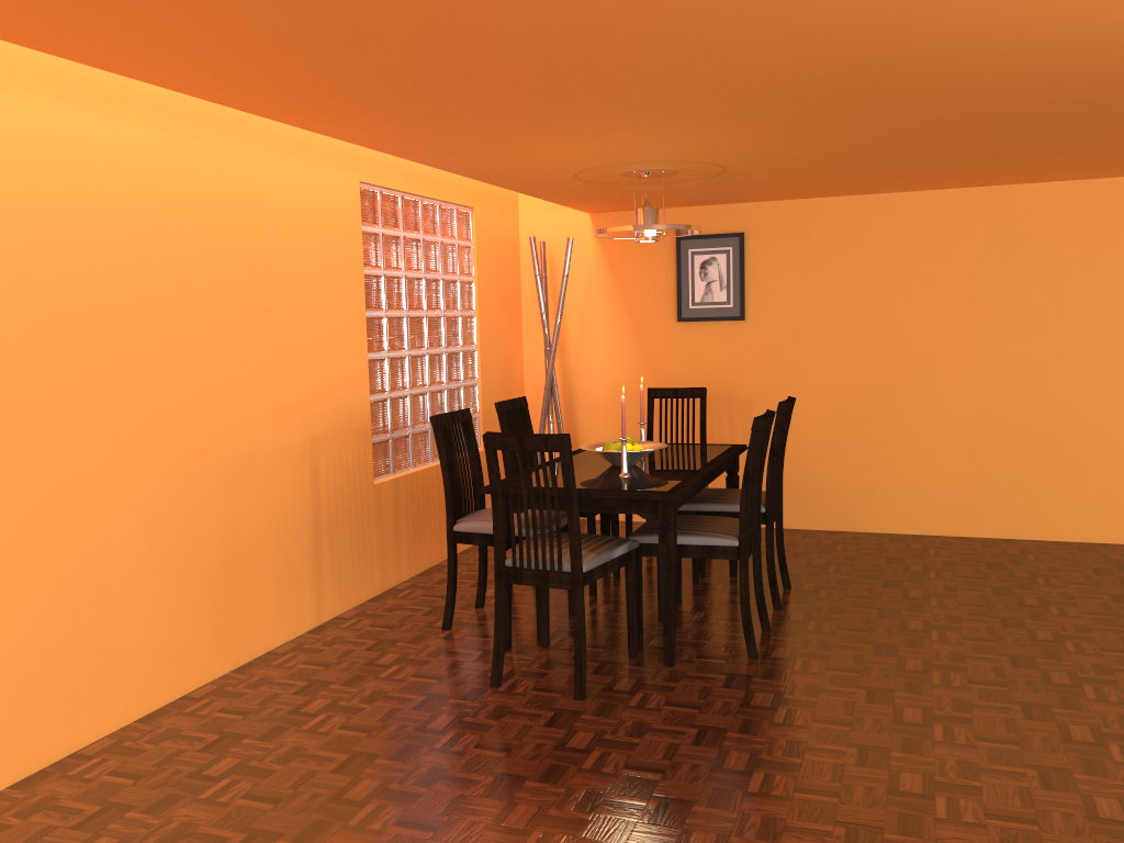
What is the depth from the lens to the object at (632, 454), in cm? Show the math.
Edges: (580, 446), (666, 446)
Actual span parallel to the image plane ≈ 32.9 cm
Span in the image = 666 - 580 = 86 px
Focal length ≈ 970 px
Depth = focal length × actual span / span in the image = 970 × 32.9 / 86 = 371.1 cm
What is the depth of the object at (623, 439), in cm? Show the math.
Edges: (624, 389), (624, 482)
Actual span parallel to the image plane ≈ 32.7 cm
Span in the image = 482 - 389 = 93 px
Depth = focal length × actual span / span in the image = 970 × 32.7 / 93 = 341.1 cm
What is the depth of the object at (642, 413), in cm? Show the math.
Edges: (643, 376), (643, 442)
Actual span parallel to the image plane ≈ 26.6 cm
Span in the image = 442 - 376 = 66 px
Depth = focal length × actual span / span in the image = 970 × 26.6 / 66 = 390.9 cm
